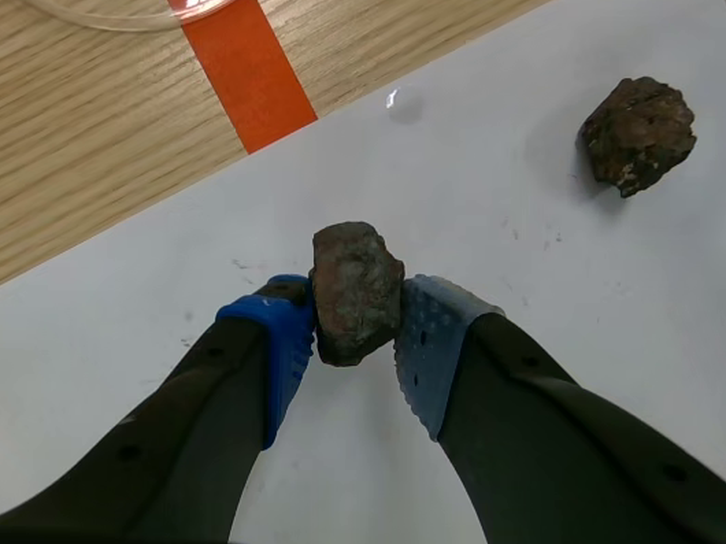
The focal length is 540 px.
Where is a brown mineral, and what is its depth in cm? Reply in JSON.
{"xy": [358, 291], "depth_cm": 12.4}
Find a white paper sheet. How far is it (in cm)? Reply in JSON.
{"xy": [496, 188], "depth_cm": 13.9}
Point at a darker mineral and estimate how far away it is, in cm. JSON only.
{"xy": [636, 134], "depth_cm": 12.5}
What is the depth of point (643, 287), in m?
0.145
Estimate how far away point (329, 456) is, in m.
0.140
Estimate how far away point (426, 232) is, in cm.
13.8
